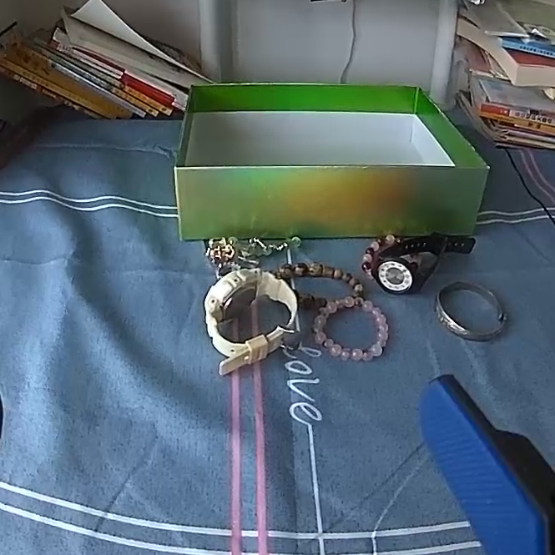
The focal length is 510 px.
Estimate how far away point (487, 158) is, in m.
0.552
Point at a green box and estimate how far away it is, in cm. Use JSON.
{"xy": [429, 180], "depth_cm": 40.8}
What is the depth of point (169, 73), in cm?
63.2
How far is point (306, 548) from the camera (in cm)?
22.7
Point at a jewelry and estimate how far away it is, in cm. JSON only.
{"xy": [341, 304], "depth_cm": 36.8}
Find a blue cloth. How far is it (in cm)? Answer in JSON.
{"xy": [137, 485], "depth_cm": 26.5}
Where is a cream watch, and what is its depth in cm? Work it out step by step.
Position in the image: (234, 285)
Edge pixels: (238, 269), (265, 358)
Apparent span = sqrt((265 - 238)**2 + (358 - 269)**2) = 93 px
Real span ~ 6.3 cm
Distance = focal length * real span / apparent span = 510 * 6.3 / 93 = 34.5 cm
